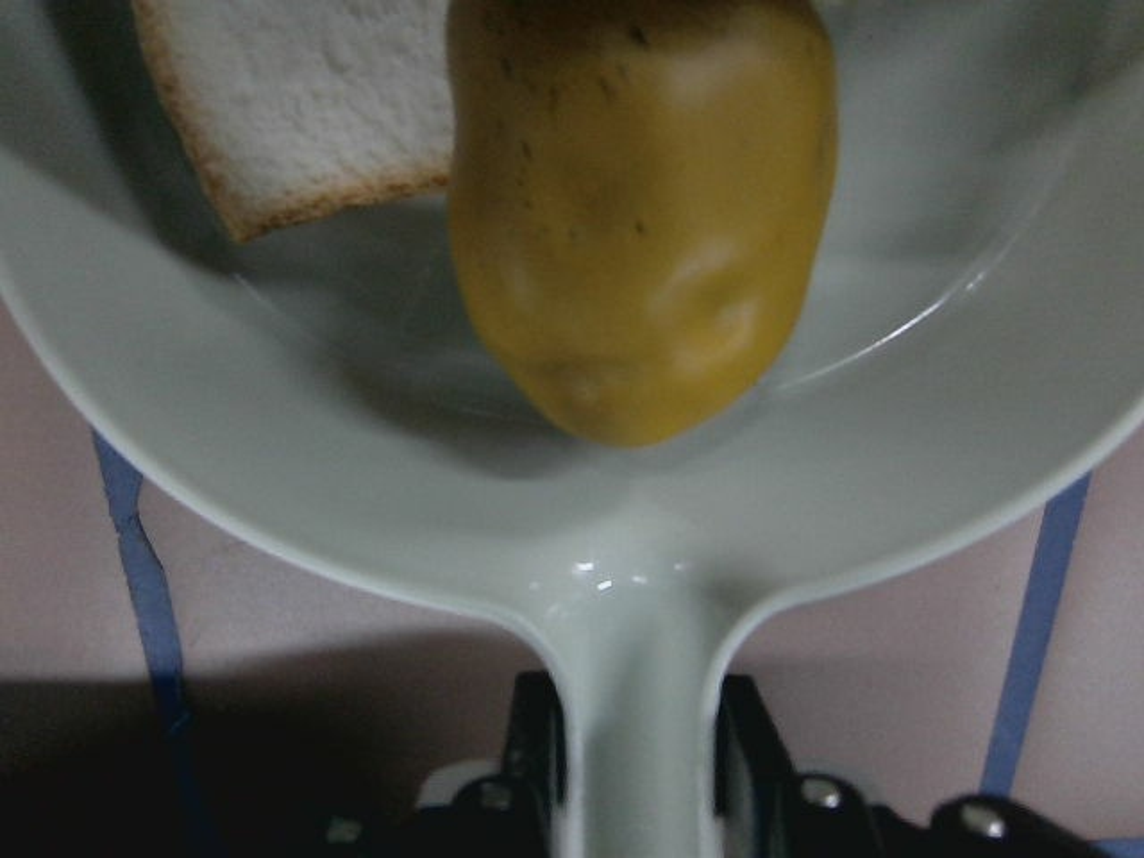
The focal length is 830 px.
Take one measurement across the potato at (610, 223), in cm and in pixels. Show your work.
Actual size ≈ 6.1 cm
Endpoints: (449, 223), (824, 223)
Apparent size = 824 − 449 = 375 px
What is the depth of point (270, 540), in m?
0.139
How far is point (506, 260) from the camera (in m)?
0.124
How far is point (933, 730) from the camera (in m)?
0.243
